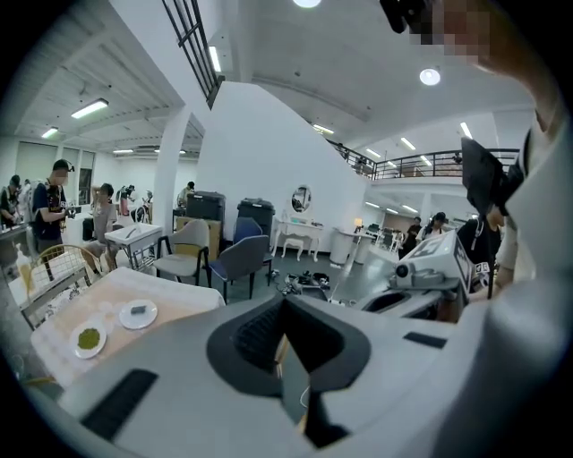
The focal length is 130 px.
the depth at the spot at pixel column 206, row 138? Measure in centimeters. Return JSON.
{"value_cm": 217.1}

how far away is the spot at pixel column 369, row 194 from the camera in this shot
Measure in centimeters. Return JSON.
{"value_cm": 477.9}

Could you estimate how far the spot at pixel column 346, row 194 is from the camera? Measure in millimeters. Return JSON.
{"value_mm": 3045}

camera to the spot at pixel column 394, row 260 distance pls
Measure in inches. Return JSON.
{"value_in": 145.5}

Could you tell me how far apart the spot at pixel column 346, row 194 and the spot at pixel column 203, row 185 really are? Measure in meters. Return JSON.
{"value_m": 3.180}

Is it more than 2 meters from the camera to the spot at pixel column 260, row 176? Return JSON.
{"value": true}

